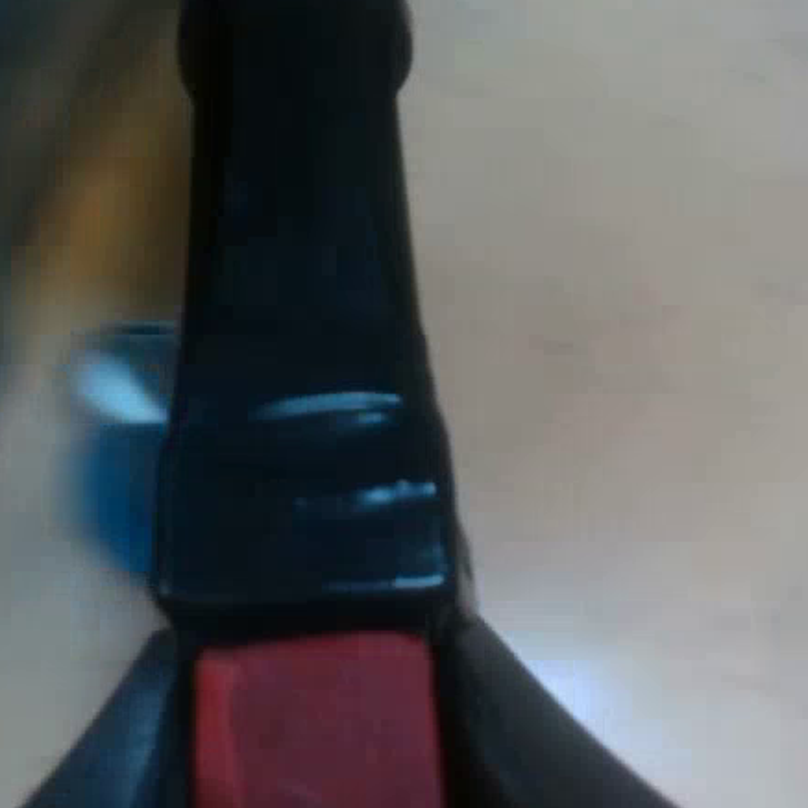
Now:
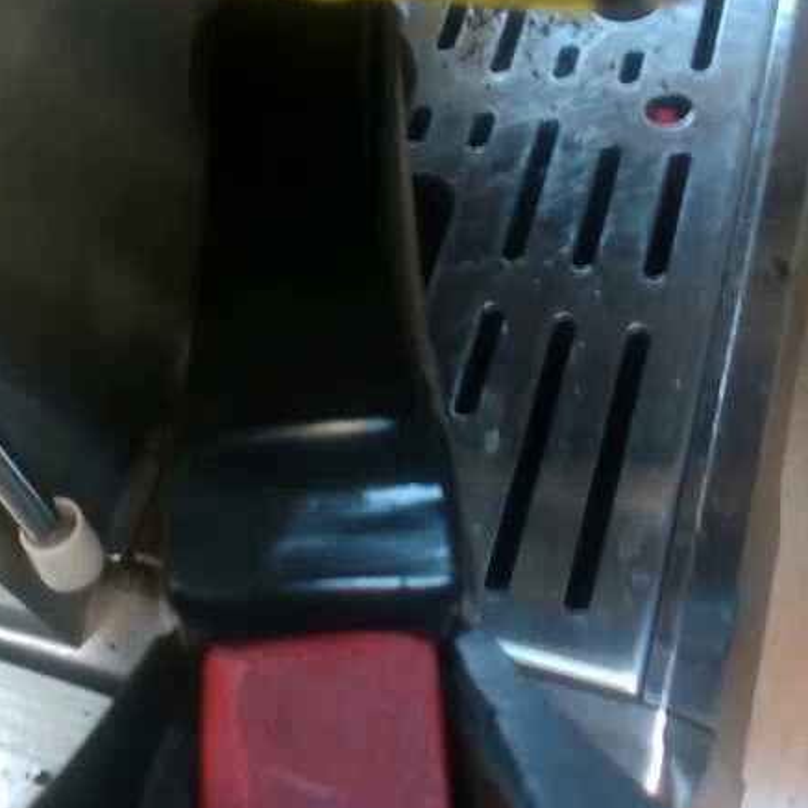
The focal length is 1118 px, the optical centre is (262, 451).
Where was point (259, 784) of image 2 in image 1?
moved
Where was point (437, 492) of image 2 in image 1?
moved
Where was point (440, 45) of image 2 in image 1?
out of view
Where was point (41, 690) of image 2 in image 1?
out of view
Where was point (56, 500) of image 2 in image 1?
out of view
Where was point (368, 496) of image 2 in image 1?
moved
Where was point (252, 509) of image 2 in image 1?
moved
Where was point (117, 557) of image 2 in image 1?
out of view
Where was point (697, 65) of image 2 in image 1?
out of view
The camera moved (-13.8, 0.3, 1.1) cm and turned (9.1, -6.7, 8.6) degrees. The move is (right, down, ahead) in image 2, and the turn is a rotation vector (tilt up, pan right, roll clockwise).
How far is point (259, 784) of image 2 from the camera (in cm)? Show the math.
In image 1: it moved, so can't triangulate
Depth by eye ≈ 8.8 cm
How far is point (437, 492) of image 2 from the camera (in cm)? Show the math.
In image 1: it moved, so can't triangulate
Depth by eye ≈ 9.4 cm
